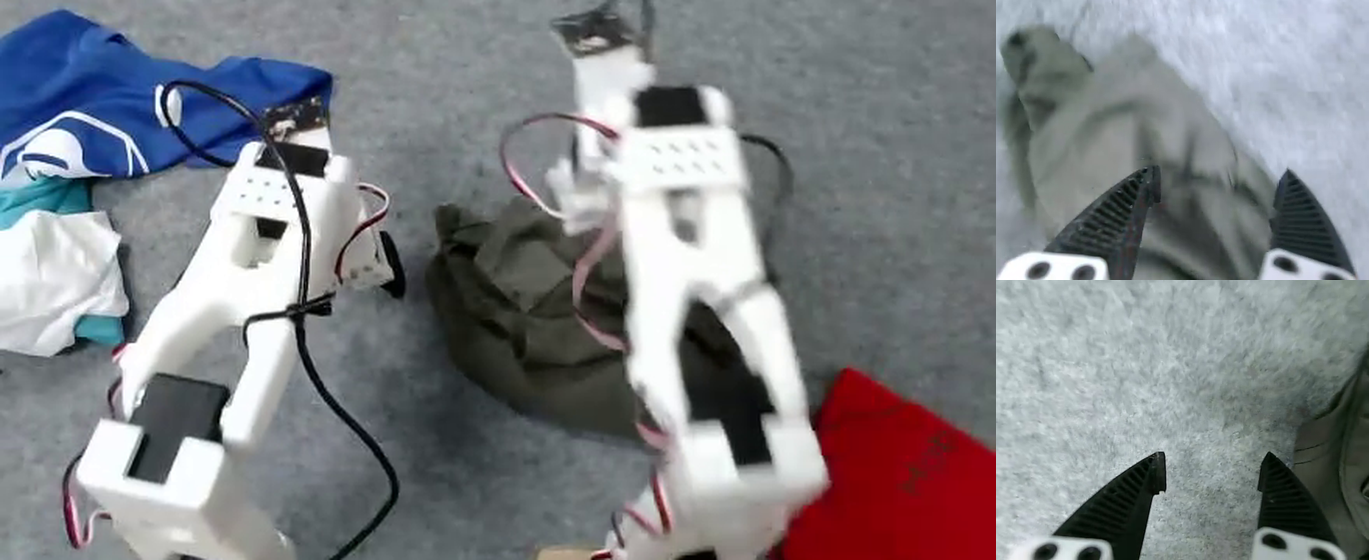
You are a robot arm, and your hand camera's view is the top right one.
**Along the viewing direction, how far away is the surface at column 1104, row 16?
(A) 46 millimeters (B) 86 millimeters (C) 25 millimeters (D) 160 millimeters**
D

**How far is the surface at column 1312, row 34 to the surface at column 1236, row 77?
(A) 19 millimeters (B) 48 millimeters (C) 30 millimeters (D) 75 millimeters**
B

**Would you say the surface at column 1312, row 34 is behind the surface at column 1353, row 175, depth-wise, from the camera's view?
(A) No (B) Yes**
A

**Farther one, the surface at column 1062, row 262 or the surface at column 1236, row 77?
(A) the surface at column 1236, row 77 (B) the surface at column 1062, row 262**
A

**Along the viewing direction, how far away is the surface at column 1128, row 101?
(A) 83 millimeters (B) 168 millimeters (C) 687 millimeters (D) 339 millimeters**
B

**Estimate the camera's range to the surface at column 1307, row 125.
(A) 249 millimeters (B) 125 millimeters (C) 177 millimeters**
C

